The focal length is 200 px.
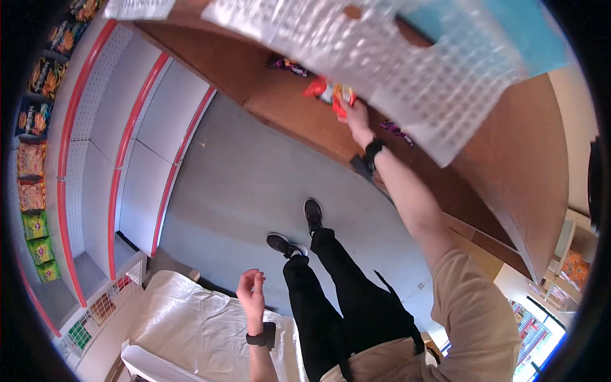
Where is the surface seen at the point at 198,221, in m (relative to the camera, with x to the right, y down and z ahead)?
(-0.676, 0.234, 1.104)

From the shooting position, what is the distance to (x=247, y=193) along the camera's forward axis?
109.9cm

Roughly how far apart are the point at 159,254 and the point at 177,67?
1.279 m

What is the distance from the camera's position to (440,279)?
7.72 inches

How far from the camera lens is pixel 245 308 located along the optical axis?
1.248 feet

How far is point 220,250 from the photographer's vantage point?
3.637 ft

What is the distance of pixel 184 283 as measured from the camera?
3.053 ft

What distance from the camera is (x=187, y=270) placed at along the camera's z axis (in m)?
1.094

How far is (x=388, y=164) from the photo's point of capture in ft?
1.199

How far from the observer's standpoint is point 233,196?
1.100 m

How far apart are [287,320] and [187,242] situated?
863 mm

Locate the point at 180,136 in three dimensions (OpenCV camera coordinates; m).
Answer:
(-0.648, -0.255, 0.855)

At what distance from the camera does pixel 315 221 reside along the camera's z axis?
1.112 meters

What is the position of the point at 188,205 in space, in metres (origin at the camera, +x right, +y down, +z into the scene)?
(-0.740, 0.130, 1.083)
